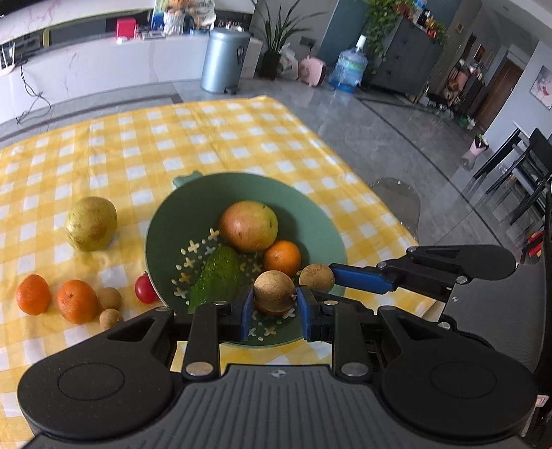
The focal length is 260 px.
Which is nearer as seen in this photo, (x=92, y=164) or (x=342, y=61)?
(x=92, y=164)

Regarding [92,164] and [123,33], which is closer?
[92,164]

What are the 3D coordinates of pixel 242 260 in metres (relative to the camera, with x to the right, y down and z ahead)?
(-0.041, 0.043, 0.317)

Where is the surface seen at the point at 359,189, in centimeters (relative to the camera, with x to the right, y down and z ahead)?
(15.9, -6.8, 48.3)

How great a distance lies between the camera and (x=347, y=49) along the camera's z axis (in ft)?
7.043

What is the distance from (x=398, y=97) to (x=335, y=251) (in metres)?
3.354

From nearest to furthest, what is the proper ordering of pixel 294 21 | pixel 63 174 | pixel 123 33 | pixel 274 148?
pixel 63 174 < pixel 274 148 < pixel 123 33 < pixel 294 21

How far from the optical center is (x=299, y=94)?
1.778m

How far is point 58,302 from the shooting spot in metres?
0.185

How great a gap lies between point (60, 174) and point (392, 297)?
0.545m

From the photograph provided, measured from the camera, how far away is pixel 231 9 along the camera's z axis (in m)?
1.401

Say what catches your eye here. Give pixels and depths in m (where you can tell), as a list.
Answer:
- yellow checked tablecloth (213, 141): 0.452 m
- clear chair (397, 202)
- small round brown fruit (273, 292): 0.145 m
- pear (91, 223): 0.229 m
- green bowl (241, 186): 0.304 m
- bumpy green cucumber (215, 273): 0.214 m

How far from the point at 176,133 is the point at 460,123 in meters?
4.932

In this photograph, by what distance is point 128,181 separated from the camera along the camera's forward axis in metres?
0.342

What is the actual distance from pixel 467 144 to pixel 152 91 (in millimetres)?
3685

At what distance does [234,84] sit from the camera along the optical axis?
146.3 cm

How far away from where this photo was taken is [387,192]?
0.735 m

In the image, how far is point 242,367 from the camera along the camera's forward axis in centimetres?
6.0
